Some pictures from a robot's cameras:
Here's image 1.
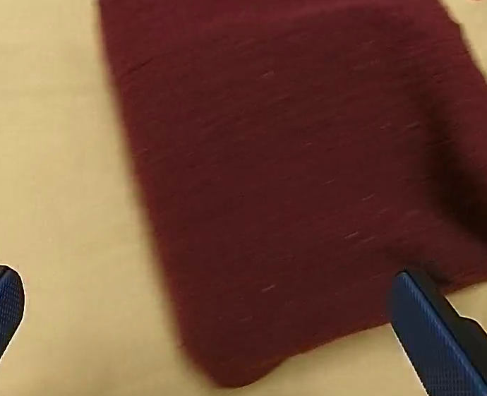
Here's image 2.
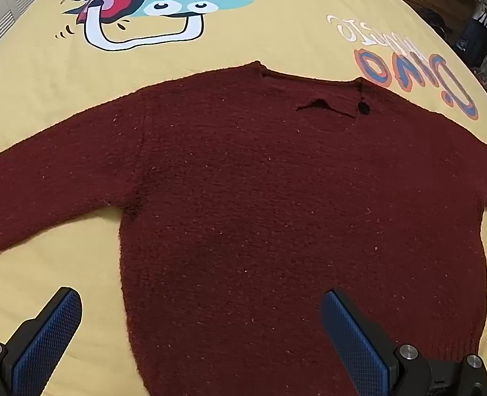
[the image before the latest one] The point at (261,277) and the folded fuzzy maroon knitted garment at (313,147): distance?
7.5 cm
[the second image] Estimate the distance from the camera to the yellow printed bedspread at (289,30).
53.3 cm
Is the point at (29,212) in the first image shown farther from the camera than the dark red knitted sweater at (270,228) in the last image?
no
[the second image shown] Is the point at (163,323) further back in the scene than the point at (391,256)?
no
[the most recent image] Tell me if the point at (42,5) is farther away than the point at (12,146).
yes
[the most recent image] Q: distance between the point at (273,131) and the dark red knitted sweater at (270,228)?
13.6 cm
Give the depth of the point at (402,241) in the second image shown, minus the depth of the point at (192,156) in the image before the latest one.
10.6 cm
